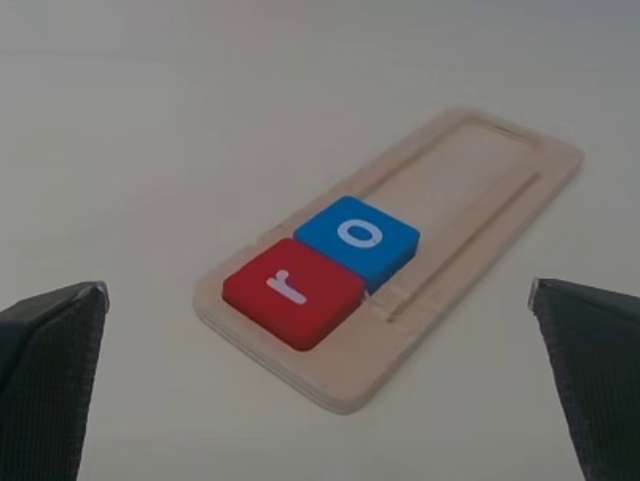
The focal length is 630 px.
> If I'm looking through this camera, how far away is the surface at (561, 306)?
[A] 9.9 centimetres [B] 20.2 centimetres
A
> how far between the surface at (626, 338) and the surface at (217, 284)
[A] 15.8 centimetres [B] 8.0 centimetres
A
> The surface at (351, 457) and the surface at (339, 403): distance (cm)?
1.7 centimetres
> Check: the surface at (629, 426) nearer than 6 centimetres to camera?
[A] No [B] Yes
A
> depth check: the surface at (351, 457) vs the surface at (217, 284), which is farther
[A] the surface at (217, 284) [B] the surface at (351, 457)
A
> Report the depth value at the surface at (339, 403).
[A] 10.8 centimetres [B] 18.5 centimetres [C] 31.7 centimetres [D] 6.3 centimetres
B
> Camera-wise, the surface at (626, 338) or the surface at (386, 190), which is closer?
[A] the surface at (386, 190) [B] the surface at (626, 338)
B
> Now find how far the surface at (386, 190) is from the surface at (629, 426).
[A] 20.4 centimetres [B] 10.2 centimetres [C] 40.9 centimetres
A
